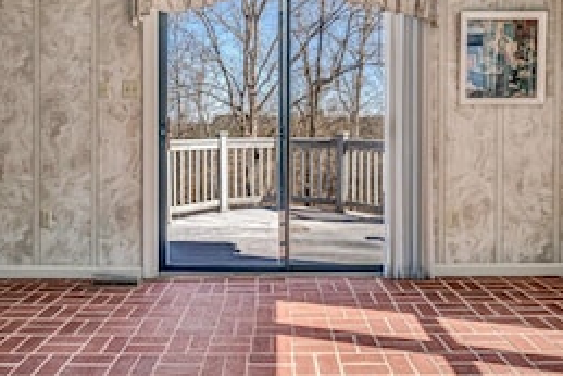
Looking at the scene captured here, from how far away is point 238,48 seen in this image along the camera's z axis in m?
5.66

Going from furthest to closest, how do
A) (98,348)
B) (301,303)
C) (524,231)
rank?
1. (524,231)
2. (301,303)
3. (98,348)

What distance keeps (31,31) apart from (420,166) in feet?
9.90

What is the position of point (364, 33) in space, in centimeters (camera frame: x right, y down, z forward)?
(72, -138, 572)

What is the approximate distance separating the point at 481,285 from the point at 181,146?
3.12 metres

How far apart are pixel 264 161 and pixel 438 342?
3.64 m

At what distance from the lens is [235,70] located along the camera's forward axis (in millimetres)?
5759

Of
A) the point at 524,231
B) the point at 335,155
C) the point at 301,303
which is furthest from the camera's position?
the point at 335,155

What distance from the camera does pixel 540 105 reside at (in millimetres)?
4949

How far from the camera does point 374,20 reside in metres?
5.63

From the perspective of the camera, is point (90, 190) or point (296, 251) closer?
point (90, 190)

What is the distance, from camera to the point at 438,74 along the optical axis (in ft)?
16.0

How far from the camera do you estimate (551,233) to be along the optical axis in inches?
199

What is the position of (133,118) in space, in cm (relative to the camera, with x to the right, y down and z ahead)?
(-110, -52, 472)

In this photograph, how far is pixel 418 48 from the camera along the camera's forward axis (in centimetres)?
477

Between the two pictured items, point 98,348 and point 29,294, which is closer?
point 98,348

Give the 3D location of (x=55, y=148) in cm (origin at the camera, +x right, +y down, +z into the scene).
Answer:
(-168, -30, 471)

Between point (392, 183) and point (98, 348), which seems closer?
point (98, 348)

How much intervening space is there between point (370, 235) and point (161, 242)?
2.22m

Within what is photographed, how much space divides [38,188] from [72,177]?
272mm

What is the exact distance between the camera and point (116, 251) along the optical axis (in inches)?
190

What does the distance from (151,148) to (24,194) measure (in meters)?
1.00

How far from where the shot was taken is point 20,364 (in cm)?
317
